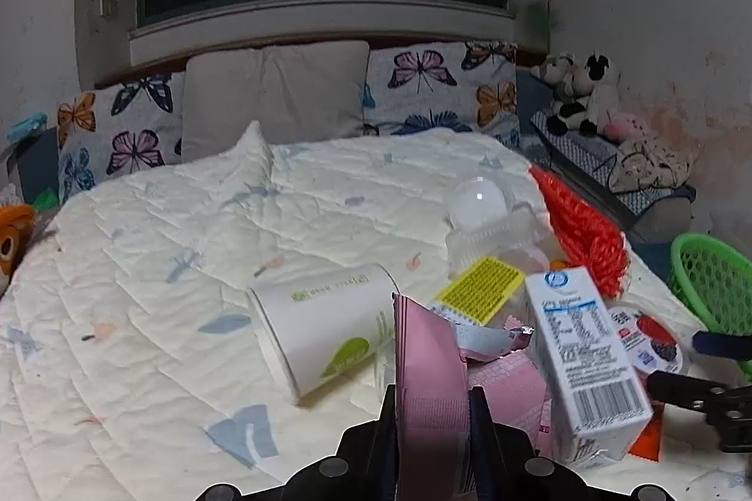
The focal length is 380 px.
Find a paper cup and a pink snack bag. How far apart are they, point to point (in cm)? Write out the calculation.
Paper cup: pixel (321, 322), depth ≈ 19.5 cm
Pink snack bag: pixel (432, 375), depth ≈ 11.2 cm
Offset across the image ≈ 6.0 cm
Depth offset = 19.5 − 11.2 = 8.3 cm
Total distance = √(offset across the image² + depth offset²) = √(6.0² + 8.3²) = 10.2 cm
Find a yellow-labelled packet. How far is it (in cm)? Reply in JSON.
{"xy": [481, 290], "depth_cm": 22.8}
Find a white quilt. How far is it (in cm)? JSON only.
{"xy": [157, 265], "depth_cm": 29.4}
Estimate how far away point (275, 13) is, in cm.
128.9
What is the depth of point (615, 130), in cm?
108.5
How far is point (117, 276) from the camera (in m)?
0.278
